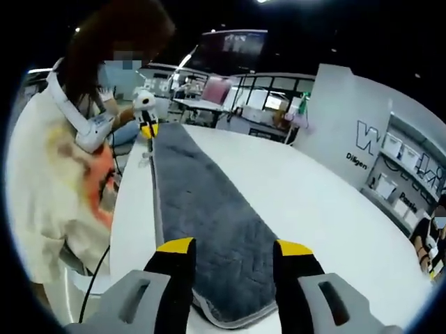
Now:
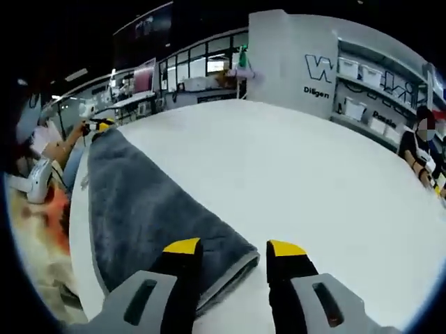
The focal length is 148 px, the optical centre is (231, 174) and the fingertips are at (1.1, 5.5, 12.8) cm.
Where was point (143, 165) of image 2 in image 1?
[219, 178]
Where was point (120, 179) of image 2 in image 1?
[195, 181]
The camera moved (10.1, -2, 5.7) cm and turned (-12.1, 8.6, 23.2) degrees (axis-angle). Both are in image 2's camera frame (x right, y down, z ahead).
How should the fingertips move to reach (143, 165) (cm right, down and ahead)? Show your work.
Match in image 1: (219, 178)
Lens distortion: too large to triangulate
Depth ~ 27.4 cm
Right of the camera ~ -18.7 cm
Down from the camera ~ -1.9 cm
From the fingertips = (right, down, depth) - fingertips = (-18.7, -1.9, 27.4) - (1.1, 5.5, 12.8) = (-19.8, -7.4, 14.6) cm
Would closing now pinch that exact spot? no
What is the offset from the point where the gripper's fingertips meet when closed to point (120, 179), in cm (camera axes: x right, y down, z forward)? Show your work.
Match in image 1: (195, 181)
Lens distortion: too large to triangulate
Depth ~ 23.4 cm
Right of the camera ~ -22.0 cm
Down from the camera ~ 1.2 cm
From the fingertips = (right, down, depth) - fingertips = (-22.0, 1.2, 23.4) - (1.1, 5.5, 12.8) = (-23.1, -4.3, 10.6) cm
Would closing now pinch that exact spot? no
